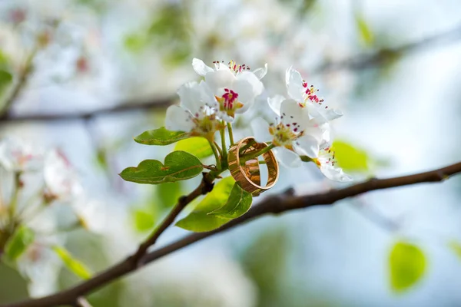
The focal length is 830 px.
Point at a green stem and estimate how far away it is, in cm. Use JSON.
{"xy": [15, 194], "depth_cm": 45.2}
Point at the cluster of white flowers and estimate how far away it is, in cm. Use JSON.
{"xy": [240, 95], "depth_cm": 31.3}
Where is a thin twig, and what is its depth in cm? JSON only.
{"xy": [172, 216], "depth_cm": 32.4}
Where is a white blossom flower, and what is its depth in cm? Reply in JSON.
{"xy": [292, 133], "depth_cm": 31.4}
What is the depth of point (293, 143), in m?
0.315
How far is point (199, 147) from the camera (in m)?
0.343
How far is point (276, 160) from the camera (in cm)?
31.4
